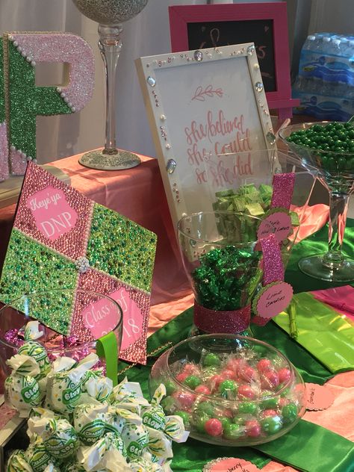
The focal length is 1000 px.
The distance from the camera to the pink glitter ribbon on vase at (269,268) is 4.4 ft.
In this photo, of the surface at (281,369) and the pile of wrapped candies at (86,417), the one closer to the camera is the pile of wrapped candies at (86,417).
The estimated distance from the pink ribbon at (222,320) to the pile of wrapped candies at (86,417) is 1.4 ft.
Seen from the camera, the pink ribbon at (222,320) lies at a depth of 4.3 ft.
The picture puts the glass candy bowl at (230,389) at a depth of 3.9 ft.
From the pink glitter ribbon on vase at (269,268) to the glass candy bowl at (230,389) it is 0.7 ft.
